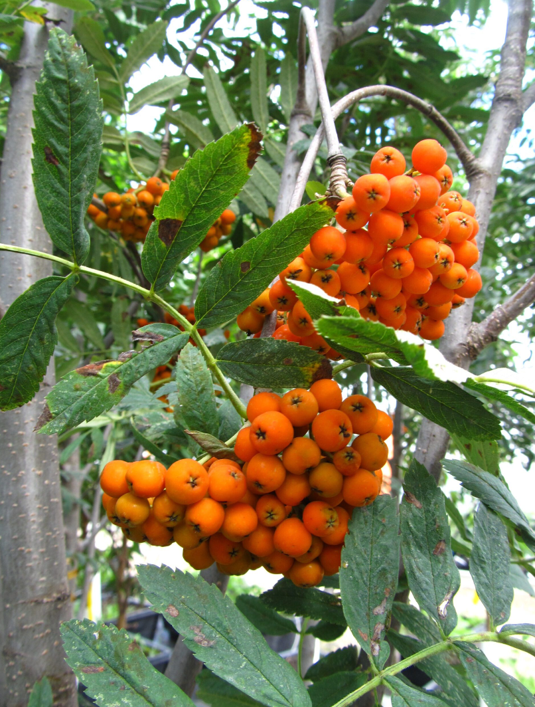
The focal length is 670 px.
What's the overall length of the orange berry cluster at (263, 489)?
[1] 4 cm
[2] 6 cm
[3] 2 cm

[2]

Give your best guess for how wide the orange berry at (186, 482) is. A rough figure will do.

1 cm

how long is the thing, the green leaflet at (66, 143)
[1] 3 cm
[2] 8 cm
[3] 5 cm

[3]

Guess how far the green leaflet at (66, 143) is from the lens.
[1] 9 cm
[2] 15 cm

[2]

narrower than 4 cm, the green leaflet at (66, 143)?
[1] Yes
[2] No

[1]

